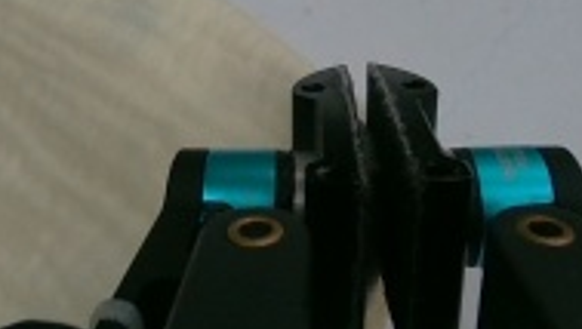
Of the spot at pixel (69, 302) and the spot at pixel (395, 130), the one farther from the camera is the spot at pixel (69, 302).
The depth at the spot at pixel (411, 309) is three inches.
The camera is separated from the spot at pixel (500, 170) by three inches.
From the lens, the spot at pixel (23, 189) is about six inches away.
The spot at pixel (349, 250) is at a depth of three inches.
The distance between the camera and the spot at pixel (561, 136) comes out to seven inches.
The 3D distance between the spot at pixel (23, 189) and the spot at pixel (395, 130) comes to four inches.
